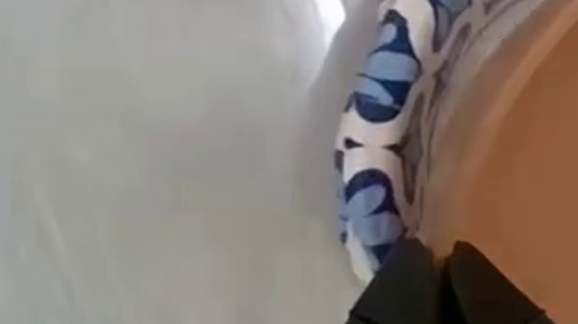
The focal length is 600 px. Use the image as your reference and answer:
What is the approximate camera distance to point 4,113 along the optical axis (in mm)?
200

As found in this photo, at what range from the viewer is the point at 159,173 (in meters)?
0.204

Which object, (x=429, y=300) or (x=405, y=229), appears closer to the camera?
(x=429, y=300)

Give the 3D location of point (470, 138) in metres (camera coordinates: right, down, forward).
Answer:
(0.031, -0.004, 0.098)

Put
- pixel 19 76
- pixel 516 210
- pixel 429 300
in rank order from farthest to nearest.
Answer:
pixel 19 76 → pixel 516 210 → pixel 429 300

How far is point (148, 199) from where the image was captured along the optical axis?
204mm

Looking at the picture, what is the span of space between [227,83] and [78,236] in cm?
7.0

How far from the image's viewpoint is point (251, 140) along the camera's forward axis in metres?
0.205

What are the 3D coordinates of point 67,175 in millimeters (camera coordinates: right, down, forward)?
(-71, 5, 202)

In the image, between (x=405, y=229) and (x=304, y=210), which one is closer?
(x=405, y=229)

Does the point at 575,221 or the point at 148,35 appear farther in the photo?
the point at 148,35

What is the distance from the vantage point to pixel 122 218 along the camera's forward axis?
20.4cm

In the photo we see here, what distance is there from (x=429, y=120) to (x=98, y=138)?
0.109 m

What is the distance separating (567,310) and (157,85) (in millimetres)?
142

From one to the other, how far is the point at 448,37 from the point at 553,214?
5.2 cm

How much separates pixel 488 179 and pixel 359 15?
0.329 feet

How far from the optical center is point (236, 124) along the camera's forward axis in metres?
0.205

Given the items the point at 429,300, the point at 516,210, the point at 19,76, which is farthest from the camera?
the point at 19,76

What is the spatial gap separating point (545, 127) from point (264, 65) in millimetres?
106

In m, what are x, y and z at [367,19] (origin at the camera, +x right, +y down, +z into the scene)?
(0.027, -0.049, 0.204)

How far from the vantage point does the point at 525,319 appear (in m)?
0.070

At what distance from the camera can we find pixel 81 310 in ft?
0.673

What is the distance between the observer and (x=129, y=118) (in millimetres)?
203
